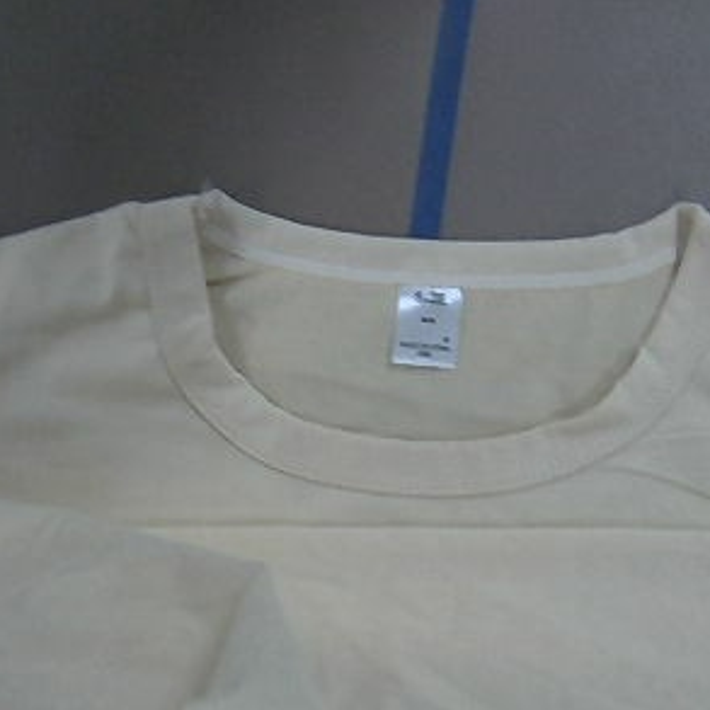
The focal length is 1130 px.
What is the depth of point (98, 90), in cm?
36.5
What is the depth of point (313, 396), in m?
0.36
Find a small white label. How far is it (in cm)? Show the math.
Pixel: (427, 323)
Edge pixels: (424, 364), (431, 286)
Size in the image = √((431 − 424)² + (364 − 286)²) = 78 px
True size ≈ 2.5 cm
Distance = focal length × true size / size in the image = 1130 × 2.5 / 78 = 36.2 cm
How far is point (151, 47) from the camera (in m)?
0.37
